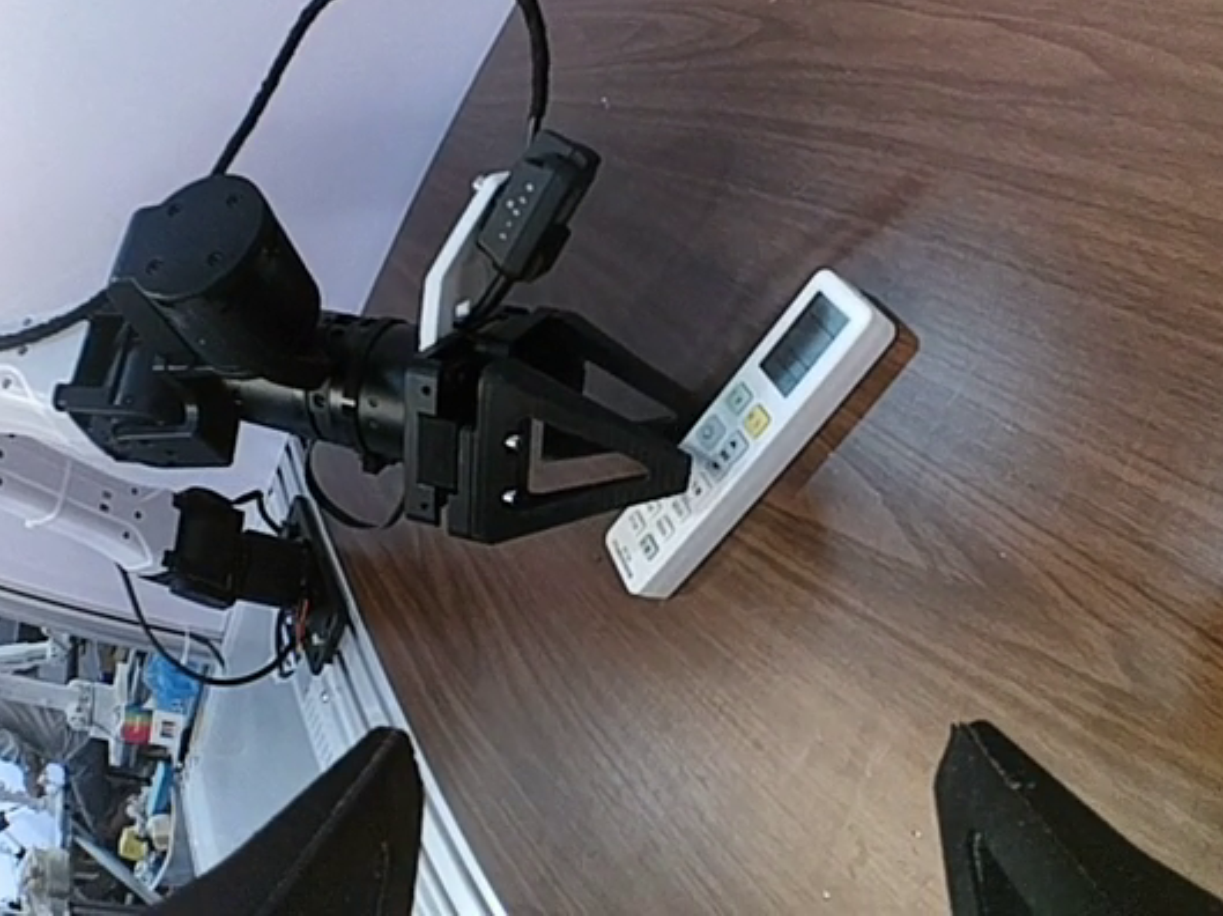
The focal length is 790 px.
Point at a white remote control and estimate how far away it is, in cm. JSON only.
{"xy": [828, 336], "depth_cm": 28.1}
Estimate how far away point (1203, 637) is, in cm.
17.1
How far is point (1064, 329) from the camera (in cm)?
23.2
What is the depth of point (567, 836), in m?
0.315
